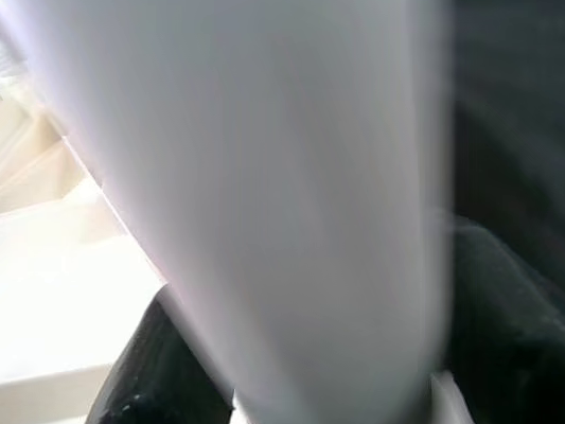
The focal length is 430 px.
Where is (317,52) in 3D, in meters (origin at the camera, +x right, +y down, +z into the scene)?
(0.005, -0.022, 0.060)

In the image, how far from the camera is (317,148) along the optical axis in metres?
0.064

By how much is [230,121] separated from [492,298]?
45 millimetres

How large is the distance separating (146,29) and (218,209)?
2.7 centimetres

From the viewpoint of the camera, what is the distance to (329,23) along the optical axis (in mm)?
60

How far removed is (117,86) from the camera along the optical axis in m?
0.060

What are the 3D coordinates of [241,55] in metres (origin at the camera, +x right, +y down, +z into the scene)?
(-0.006, -0.021, 0.058)

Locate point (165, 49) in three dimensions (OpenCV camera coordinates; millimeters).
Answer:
(-16, -22, 58)

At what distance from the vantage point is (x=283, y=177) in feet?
0.210

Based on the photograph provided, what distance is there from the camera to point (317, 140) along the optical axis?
0.208 feet

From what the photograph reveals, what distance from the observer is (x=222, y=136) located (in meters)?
0.062

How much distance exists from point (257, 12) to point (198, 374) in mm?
53

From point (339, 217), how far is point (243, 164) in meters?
0.017

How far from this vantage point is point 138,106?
2.41 inches

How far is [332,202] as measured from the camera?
2.65 inches

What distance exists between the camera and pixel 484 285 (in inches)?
2.49
